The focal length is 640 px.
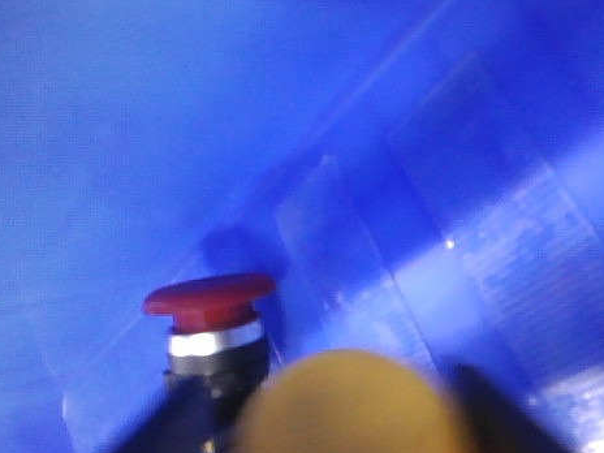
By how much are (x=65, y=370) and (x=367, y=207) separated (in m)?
0.179

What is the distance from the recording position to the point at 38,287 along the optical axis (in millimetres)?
194

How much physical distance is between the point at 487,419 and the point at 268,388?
0.041 meters

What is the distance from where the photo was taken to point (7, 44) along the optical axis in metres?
0.106

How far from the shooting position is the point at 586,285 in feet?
0.446

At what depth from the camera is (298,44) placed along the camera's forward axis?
138 mm

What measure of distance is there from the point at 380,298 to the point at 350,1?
0.081m

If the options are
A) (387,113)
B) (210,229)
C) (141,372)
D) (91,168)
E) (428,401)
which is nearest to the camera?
(428,401)

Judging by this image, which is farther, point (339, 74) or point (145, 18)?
point (339, 74)

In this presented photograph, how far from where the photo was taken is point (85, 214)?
6.54 inches

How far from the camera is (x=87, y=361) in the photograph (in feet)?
0.942

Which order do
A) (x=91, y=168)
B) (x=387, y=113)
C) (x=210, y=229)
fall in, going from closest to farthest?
(x=91, y=168), (x=387, y=113), (x=210, y=229)

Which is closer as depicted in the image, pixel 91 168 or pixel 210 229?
pixel 91 168

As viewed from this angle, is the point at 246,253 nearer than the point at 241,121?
No

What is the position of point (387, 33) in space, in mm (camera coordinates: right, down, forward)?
(19, -44, 148)

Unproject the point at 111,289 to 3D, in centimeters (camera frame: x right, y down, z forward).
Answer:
(-6.5, 2.2, 22.1)

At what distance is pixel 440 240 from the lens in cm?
16.1

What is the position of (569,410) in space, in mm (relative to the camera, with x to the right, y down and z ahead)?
(59, 41, 141)

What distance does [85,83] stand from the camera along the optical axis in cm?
12.2

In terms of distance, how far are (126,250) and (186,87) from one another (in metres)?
0.078

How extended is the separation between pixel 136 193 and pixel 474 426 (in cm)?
10.7

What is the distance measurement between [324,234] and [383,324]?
0.104 feet

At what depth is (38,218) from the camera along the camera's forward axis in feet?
0.518
